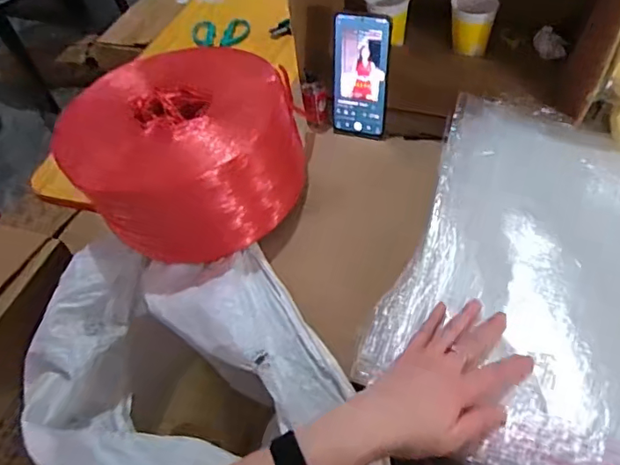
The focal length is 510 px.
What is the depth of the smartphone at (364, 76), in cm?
67.4
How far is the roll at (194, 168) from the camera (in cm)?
62.4
